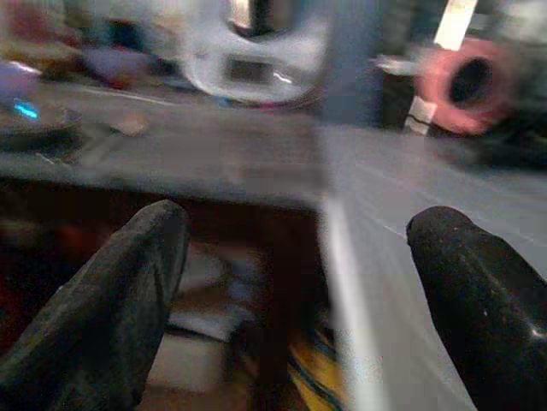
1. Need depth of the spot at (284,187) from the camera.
398 mm
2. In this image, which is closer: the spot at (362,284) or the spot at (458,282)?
the spot at (458,282)
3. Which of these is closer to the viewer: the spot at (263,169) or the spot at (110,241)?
the spot at (110,241)
